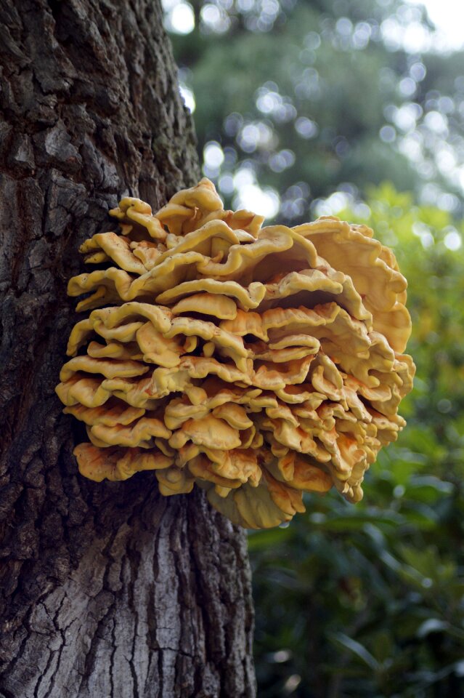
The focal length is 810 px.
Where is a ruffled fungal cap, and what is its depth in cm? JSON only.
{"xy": [237, 353], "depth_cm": 82.9}
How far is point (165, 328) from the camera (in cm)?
81.5
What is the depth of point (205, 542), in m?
1.08
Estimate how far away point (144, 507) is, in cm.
99.4
